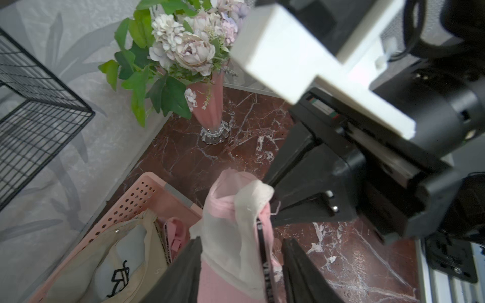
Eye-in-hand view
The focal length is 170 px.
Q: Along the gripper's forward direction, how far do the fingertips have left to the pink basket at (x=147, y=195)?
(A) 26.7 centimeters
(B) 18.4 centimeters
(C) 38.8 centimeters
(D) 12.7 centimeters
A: A
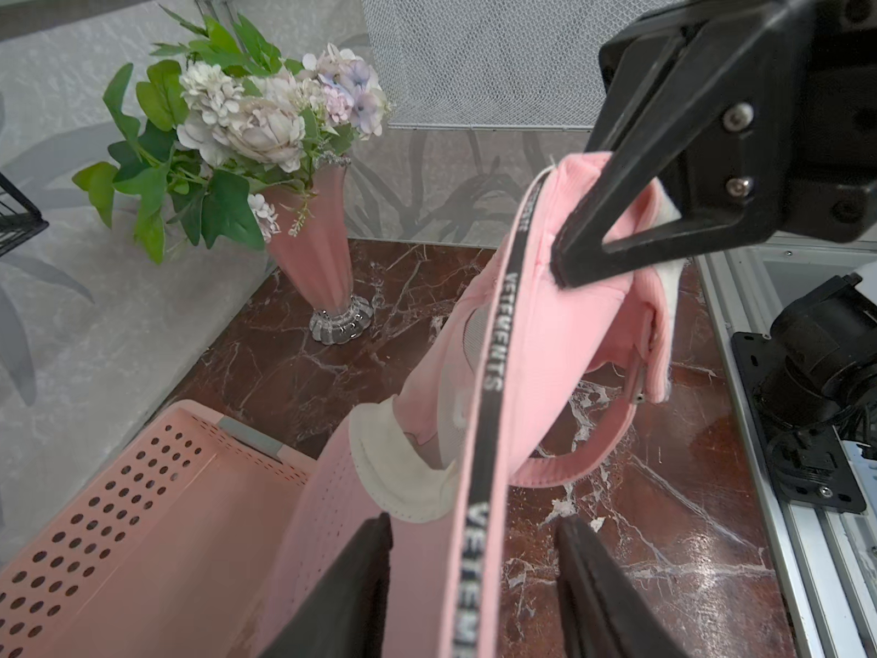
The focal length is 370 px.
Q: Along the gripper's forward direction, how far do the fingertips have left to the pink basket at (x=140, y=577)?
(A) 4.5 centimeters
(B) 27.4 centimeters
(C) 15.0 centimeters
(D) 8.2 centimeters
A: C
